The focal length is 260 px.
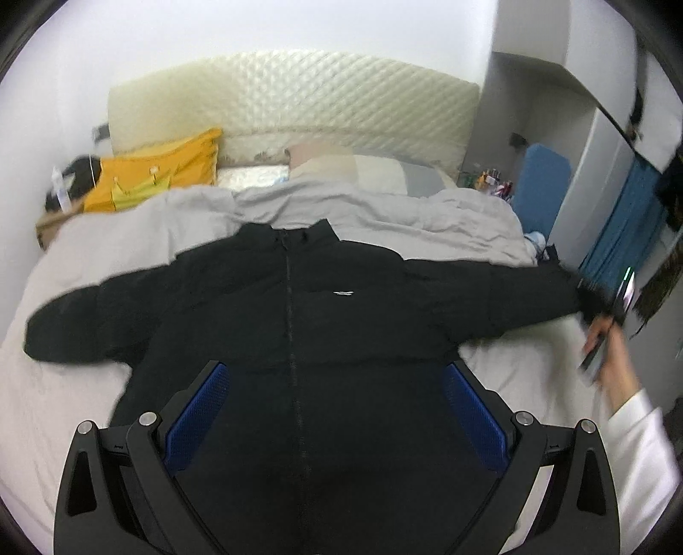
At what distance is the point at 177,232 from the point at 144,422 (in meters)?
0.624

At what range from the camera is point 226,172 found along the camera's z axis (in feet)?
3.130

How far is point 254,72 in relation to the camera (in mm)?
751

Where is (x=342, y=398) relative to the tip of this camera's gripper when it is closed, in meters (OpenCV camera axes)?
(0.008, 0.117, 0.200)

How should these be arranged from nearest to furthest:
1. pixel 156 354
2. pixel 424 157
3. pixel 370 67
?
pixel 156 354, pixel 370 67, pixel 424 157

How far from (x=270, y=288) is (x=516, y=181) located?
1.447 metres

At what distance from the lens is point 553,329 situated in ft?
1.612

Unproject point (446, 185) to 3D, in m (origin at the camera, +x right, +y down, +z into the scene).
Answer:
(0.413, -0.375, 0.872)

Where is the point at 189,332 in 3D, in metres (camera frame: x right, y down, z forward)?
(-0.234, 0.076, 0.371)

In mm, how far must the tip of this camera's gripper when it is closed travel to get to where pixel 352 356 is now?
261

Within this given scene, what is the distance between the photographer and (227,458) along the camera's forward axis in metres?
0.245

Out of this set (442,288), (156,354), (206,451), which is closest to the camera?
(206,451)

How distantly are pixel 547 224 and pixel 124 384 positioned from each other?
153.5cm

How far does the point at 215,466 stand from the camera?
23.3 centimetres

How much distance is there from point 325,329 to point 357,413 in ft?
0.476

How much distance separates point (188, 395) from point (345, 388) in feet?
0.948

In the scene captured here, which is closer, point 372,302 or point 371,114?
point 372,302

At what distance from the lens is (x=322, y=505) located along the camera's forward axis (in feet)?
0.714

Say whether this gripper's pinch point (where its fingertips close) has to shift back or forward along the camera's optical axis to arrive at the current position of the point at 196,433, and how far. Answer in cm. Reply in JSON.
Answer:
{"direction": "back", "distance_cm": 5.5}

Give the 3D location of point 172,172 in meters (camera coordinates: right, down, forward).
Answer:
(-0.591, -0.410, 0.754)

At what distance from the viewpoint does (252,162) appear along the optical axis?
1.012 metres

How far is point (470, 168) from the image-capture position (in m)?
1.172

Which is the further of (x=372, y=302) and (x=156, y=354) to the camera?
(x=372, y=302)

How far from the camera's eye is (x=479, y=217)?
776 mm

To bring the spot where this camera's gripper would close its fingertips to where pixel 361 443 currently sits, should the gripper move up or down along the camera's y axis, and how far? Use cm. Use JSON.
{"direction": "down", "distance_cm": 16.1}

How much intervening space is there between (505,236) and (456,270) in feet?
1.385

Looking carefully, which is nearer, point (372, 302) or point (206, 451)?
point (206, 451)
